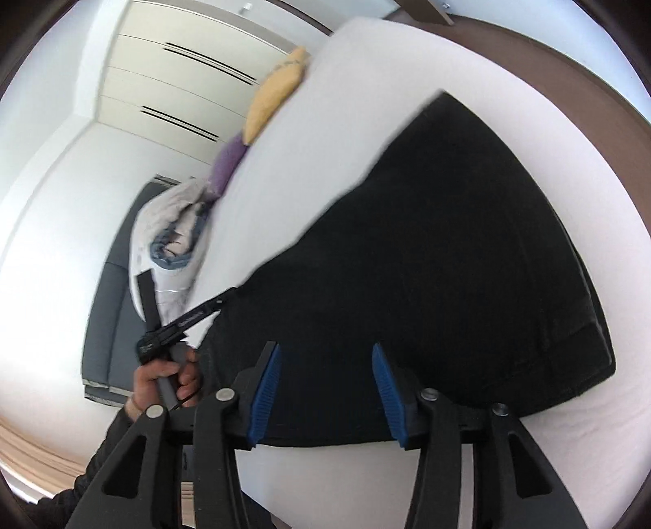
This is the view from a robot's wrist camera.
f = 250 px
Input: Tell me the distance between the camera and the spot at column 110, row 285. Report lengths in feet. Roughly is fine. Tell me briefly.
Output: About 5 feet from the camera.
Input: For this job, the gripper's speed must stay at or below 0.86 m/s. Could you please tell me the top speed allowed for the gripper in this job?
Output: 0.86 m/s
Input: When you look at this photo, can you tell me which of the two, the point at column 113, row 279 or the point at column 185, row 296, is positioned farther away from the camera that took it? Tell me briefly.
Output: Farther: the point at column 113, row 279
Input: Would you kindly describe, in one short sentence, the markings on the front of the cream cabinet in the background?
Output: It has long, thin dark lines running across its front.
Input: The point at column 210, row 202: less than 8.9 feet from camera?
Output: yes
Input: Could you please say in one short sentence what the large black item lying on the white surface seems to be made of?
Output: It seems to be made of fabric.
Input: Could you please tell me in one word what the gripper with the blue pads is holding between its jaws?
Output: Nothing
